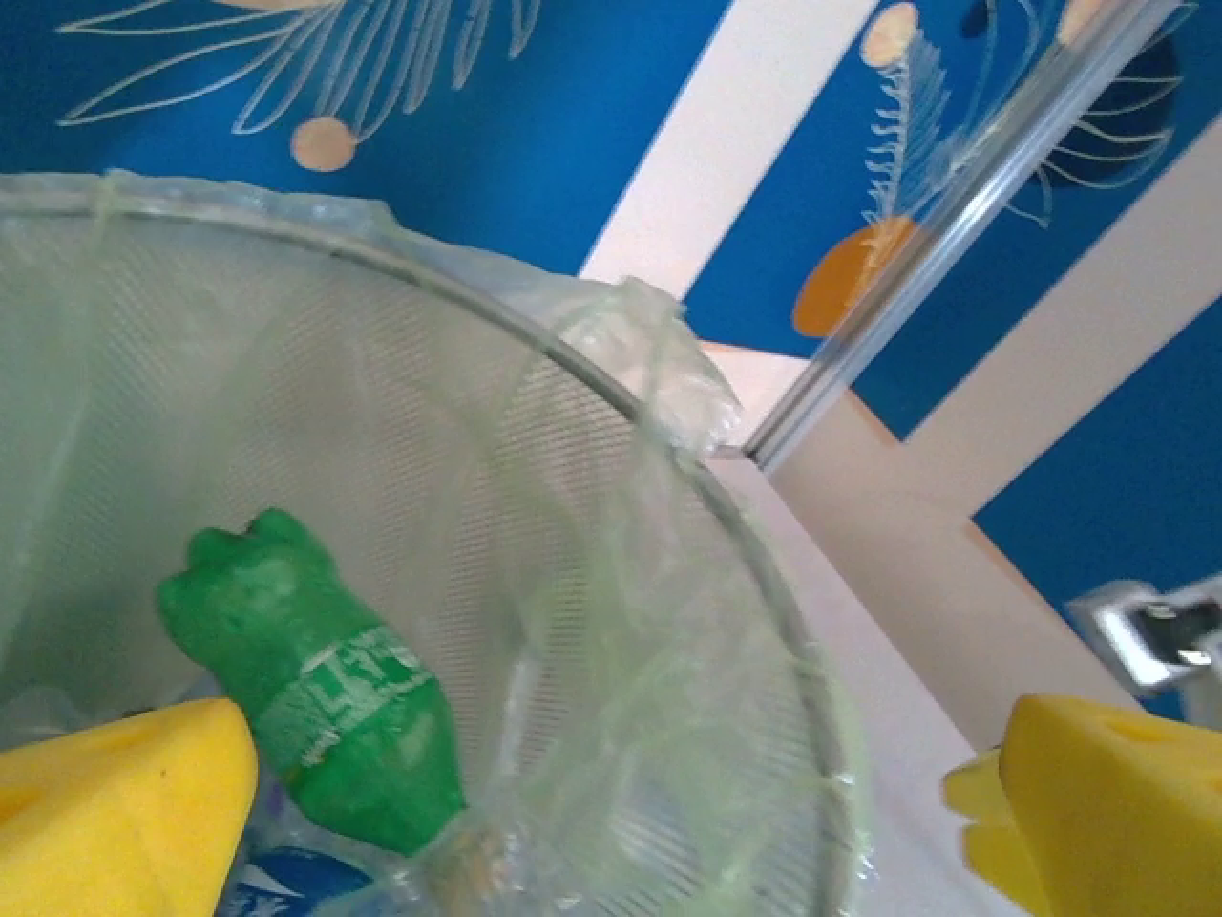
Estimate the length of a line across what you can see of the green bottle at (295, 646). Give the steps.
Physical size ~ 13.7 cm
Edges: (208, 530), (436, 834)
Apparent size = sqrt((436 - 208)**2 + (834 - 530)**2) = 380 px
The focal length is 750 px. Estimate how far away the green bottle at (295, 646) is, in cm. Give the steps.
Depth = focal length * physical size / apparent size = 750 * 13.7 / 380 = 27.0 cm
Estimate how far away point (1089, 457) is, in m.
0.712
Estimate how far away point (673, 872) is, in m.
0.197
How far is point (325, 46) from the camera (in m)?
0.413
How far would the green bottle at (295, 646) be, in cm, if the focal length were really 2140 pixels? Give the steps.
Depth = focal length * physical size / apparent size = 2140 * 13.7 / 380 = 77.2 cm
